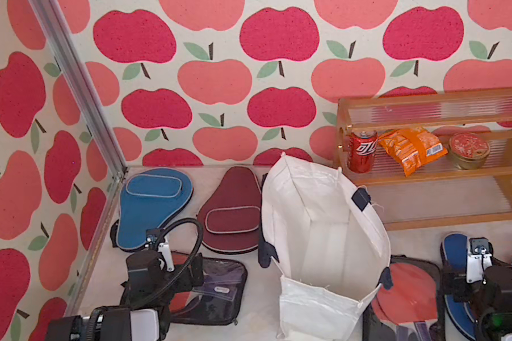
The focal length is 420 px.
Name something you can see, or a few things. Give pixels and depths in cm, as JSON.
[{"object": "maroon paddle case", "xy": [231, 212], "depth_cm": 106.7}]
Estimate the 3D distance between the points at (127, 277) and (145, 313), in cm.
9.8
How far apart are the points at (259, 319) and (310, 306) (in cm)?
21.5
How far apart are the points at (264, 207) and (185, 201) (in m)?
0.356
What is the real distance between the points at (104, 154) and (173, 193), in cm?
26.2
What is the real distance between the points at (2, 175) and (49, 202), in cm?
15.9
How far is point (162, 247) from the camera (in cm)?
85.8
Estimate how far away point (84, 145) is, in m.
1.101
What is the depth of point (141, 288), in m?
0.740
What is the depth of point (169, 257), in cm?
85.7
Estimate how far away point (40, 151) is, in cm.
89.3
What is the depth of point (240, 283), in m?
0.958
